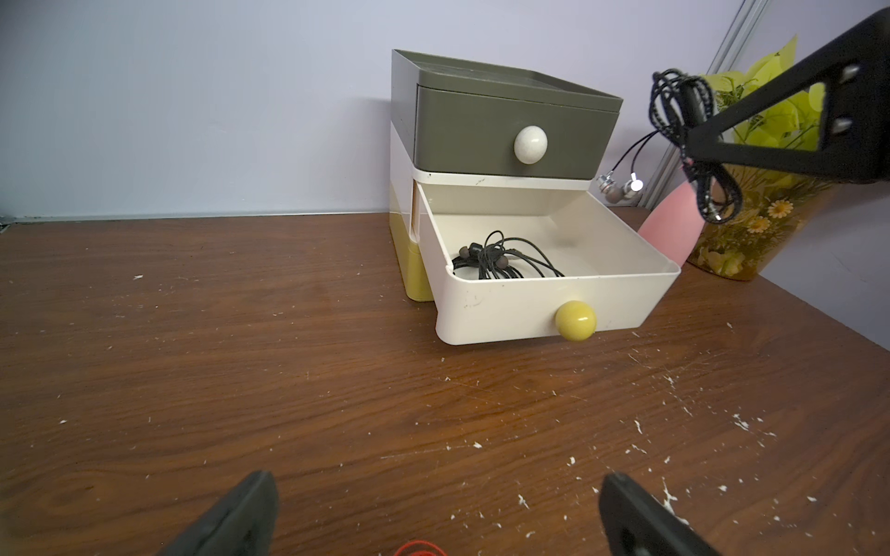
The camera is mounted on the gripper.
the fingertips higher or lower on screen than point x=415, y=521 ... higher
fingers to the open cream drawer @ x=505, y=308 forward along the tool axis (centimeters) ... 14
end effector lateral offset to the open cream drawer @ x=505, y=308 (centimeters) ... right: 4
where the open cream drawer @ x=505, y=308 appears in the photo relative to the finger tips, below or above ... above
